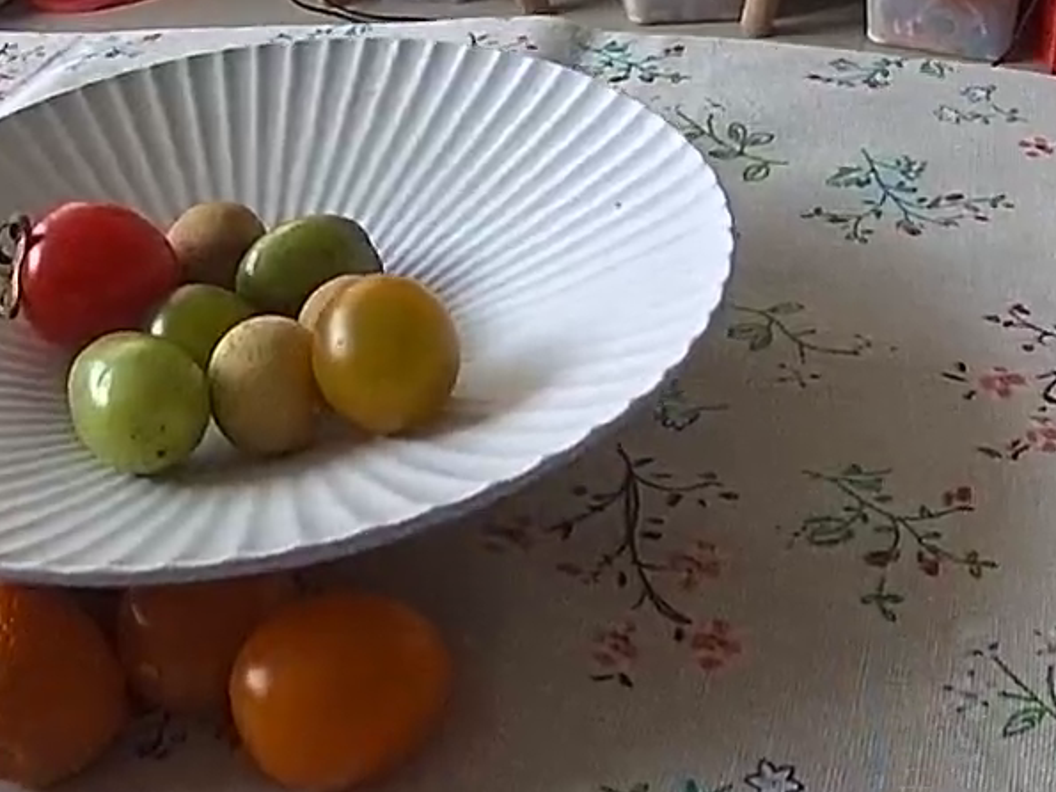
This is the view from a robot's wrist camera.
If the goal is to get the yellow-orange tomato at pixel (x=338, y=677) nearer the photo's vertical midline, should I tap its left or right side?
Left.
If the camera panned right, would the yellow-orange tomato at pixel (x=338, y=677)'s distance from the centre of the view grow?
Yes.
